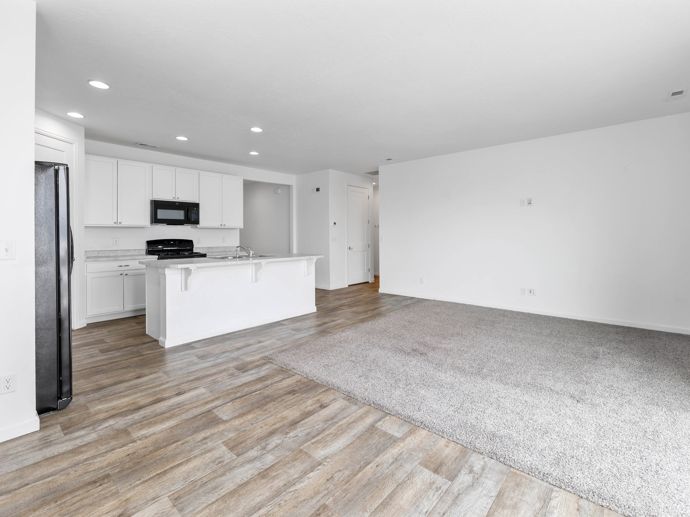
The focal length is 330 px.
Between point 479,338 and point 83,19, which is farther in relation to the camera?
point 479,338

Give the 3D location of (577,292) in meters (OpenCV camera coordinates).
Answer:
(3.34, 0.49, 4.53)

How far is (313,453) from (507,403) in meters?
1.43

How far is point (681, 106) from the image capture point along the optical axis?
3.52m

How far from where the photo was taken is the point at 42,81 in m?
3.17

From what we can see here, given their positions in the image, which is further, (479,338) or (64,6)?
(479,338)

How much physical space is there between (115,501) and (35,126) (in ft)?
14.1

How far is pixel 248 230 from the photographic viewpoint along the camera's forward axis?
8.91 metres

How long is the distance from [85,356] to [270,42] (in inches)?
135

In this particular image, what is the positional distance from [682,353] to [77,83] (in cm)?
646

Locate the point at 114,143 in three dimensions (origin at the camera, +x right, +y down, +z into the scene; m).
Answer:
(-3.56, -1.78, 5.28)

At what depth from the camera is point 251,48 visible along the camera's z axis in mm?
2541

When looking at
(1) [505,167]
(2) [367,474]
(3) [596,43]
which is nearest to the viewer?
(2) [367,474]

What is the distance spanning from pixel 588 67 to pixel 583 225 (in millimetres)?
2429

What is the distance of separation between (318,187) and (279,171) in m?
0.94

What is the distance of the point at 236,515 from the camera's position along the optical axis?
1.44 meters

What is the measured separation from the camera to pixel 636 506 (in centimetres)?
137

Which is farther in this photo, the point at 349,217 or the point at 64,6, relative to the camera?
the point at 349,217

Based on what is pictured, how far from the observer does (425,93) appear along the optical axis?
10.7ft

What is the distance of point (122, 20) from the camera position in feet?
7.42

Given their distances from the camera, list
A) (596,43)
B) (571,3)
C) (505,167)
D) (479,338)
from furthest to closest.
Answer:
(505,167)
(479,338)
(596,43)
(571,3)

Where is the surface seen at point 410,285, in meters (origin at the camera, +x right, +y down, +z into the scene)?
(1.31, 0.53, 6.46)

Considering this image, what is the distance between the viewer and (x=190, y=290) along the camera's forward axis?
3840mm
